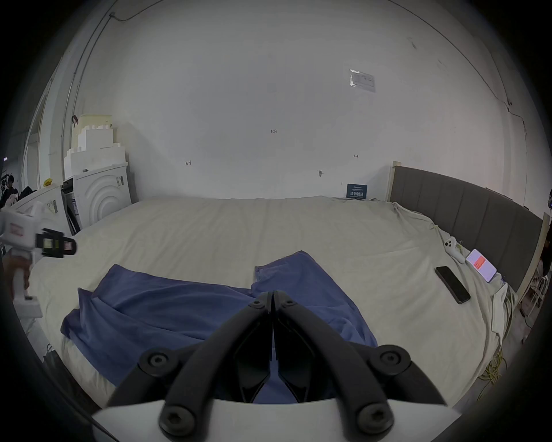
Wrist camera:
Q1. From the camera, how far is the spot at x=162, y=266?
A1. About 0.37 m.

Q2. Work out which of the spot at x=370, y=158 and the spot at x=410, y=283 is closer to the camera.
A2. The spot at x=410, y=283.

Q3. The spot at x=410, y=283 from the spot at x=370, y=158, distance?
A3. About 1.03 m.

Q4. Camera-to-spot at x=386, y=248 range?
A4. About 0.48 m.

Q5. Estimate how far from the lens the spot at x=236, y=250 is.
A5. About 0.47 m.

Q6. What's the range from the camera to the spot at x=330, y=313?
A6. About 0.28 m.

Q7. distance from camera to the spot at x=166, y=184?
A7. About 1.11 m.

